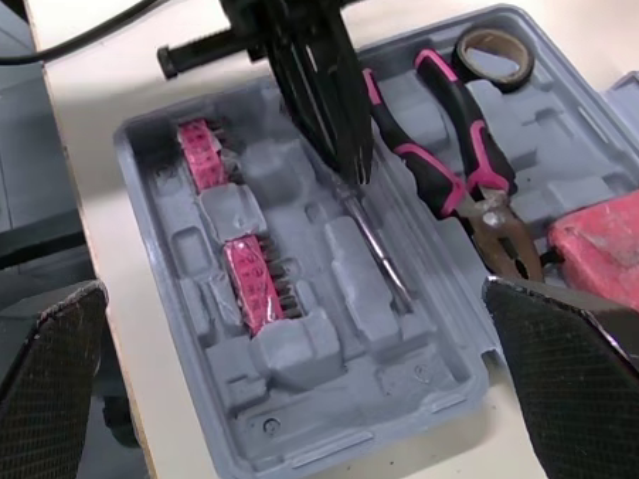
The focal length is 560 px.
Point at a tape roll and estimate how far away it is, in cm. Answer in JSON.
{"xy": [483, 50], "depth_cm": 31.8}
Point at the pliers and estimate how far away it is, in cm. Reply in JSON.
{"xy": [478, 199], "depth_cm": 27.4}
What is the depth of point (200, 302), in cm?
25.4
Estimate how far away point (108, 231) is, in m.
0.289
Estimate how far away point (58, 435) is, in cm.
7.8
